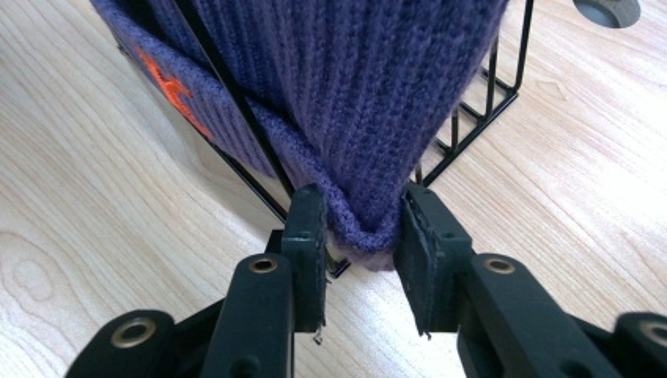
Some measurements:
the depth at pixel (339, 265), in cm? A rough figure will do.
Its depth is about 17 centimeters.
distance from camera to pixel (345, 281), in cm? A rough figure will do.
17 centimeters, roughly.
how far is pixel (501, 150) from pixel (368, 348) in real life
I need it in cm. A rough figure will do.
Roughly 13 centimeters.
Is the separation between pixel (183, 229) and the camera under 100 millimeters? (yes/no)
no
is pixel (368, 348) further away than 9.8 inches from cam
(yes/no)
no
